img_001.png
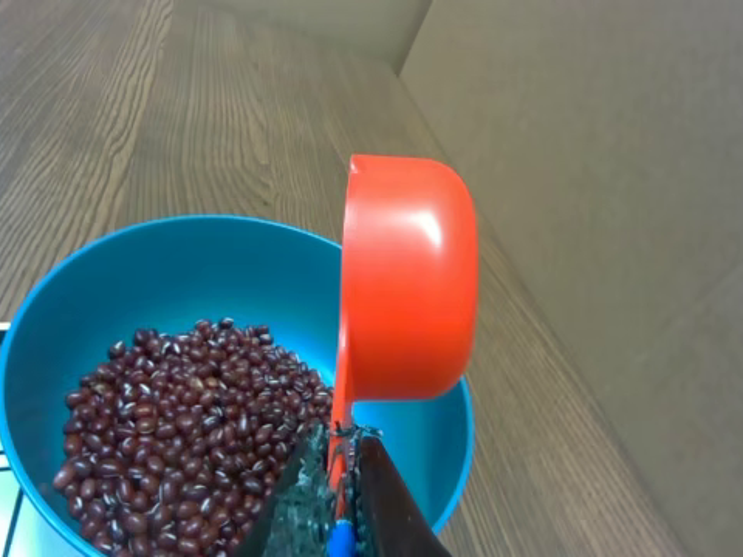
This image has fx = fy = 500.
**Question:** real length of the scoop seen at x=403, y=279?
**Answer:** 5.4 centimeters

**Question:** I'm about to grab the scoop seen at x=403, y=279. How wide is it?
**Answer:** 2.9 centimeters

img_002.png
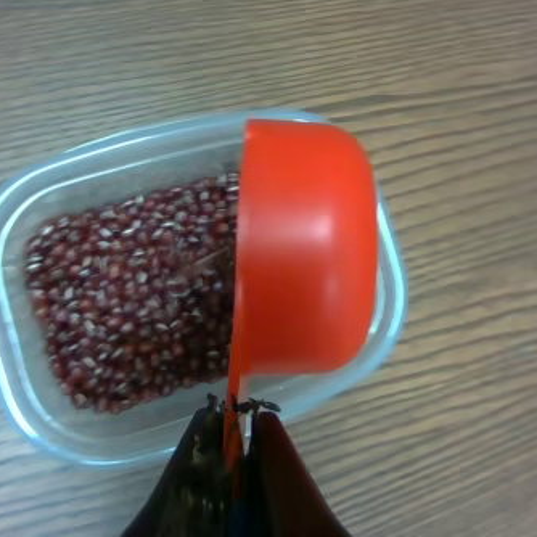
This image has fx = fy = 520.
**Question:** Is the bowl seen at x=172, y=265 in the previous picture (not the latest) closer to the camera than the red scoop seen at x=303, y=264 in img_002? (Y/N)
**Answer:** N

